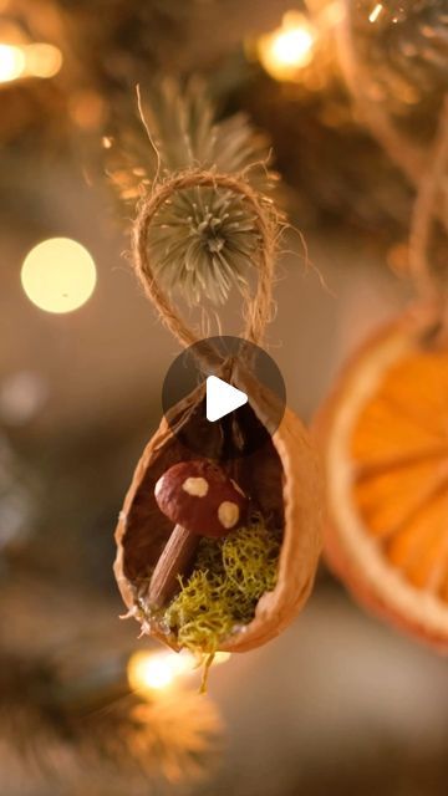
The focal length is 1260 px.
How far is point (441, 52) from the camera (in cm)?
25.1
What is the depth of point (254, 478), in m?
0.177
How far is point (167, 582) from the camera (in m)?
0.175
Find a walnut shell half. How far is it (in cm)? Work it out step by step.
Pixel: (256, 478)
Edge pixels: (177, 647), (266, 391)
Span in pixels = √((266 − 177)² + (647 − 391)²) = 271 px
Physical span ≈ 3.7 cm
Distance = focal length × physical span / span in pixels = 1260 × 3.7 / 271 = 17.2 cm
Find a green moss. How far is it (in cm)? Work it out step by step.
Pixel: (224, 587)
Edge pixels: (181, 644), (266, 529)
Span in pixels = √((266 − 181)² + (644 − 529)²) = 143 px
Physical span ≈ 2.0 cm
Distance = focal length × physical span / span in pixels = 1260 × 2.0 / 143 = 17.6 cm
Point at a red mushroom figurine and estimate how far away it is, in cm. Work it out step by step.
Pixel: (193, 518)
Edge pixels: (153, 607), (215, 464)
Span in pixels = √((215 − 153)² + (607 − 464)²) = 156 px
Physical span ≈ 2.1 cm
Distance = focal length × physical span / span in pixels = 1260 × 2.1 / 156 = 17.0 cm
